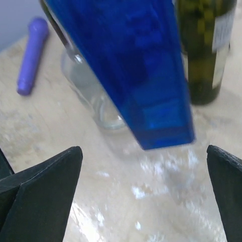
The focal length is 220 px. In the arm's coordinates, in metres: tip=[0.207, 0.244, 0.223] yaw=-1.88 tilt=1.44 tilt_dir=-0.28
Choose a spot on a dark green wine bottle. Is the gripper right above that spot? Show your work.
Dark green wine bottle: pixel (207, 45)
Spot straight below the gripper: (169, 225)
Error right in the picture: about 0.075 m
Error up in the picture: about 0.179 m
Picture right, in the arm's axes = (cos(yaw), sin(yaw)) = (cos(-1.88), sin(-1.88)) = (-0.304, -0.953)
Picture up, in the arm's axes = (-sin(yaw), cos(yaw)) = (0.953, -0.304)
Move = error right * picture right + error up * picture up = 0.075 * (-0.304, -0.953) + 0.179 * (0.953, -0.304) = (0.148, -0.126) m
Goal = tip + move = (0.207, 0.244) + (0.148, -0.126) = (0.355, 0.118) m
Distance to move = sqrt(0.148^2 + (-0.126)^2) = 0.194 m
Lined up (within 0.02 m)? 0.194 >= 0.02, so no
